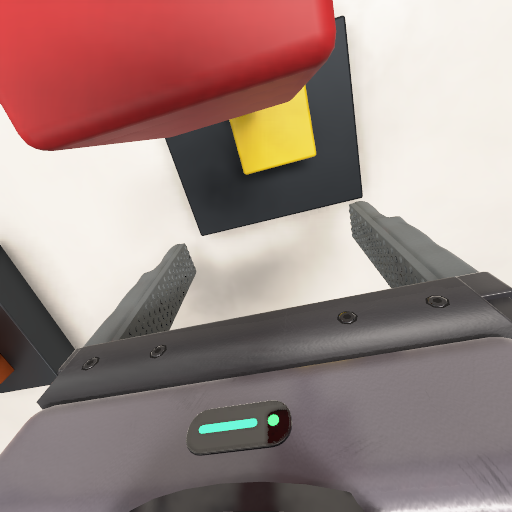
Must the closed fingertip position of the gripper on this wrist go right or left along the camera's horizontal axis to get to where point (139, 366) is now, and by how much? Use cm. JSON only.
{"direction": "left", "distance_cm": 3.8}

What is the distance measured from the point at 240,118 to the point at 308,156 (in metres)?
0.050

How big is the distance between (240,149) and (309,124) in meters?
0.046

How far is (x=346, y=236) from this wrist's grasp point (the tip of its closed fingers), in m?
0.099

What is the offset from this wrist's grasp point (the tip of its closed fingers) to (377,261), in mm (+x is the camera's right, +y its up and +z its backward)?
(54, -14, 47)

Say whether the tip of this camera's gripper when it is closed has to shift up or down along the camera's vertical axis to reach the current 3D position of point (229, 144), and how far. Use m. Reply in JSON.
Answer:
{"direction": "up", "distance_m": 0.074}

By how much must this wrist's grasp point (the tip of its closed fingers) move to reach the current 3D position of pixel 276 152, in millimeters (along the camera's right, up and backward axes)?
(6, 57, 6)

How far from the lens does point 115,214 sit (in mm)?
249

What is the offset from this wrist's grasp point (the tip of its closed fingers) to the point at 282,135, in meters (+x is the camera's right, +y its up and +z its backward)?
(0.009, 0.066, 0.011)

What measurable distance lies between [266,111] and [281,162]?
32mm

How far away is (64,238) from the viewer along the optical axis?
0.262 meters

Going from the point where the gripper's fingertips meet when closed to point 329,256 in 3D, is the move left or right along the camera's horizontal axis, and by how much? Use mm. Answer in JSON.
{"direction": "right", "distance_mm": 62}

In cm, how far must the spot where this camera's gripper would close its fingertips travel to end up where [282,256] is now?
7.8

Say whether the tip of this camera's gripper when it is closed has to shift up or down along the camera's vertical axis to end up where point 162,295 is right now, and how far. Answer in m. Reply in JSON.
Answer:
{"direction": "down", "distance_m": 0.031}

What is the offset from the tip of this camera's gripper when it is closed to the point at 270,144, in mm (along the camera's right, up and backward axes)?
(2, 62, 8)

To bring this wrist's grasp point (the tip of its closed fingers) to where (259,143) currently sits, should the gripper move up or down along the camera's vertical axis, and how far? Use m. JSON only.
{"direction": "up", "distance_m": 0.062}

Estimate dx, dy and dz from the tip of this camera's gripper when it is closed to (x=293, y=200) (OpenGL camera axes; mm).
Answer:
(23, 35, -37)

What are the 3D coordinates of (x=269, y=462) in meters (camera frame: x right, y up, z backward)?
(0.002, -0.032, -0.042)

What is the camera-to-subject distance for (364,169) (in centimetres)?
22.4

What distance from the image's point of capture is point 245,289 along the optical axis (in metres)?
0.279
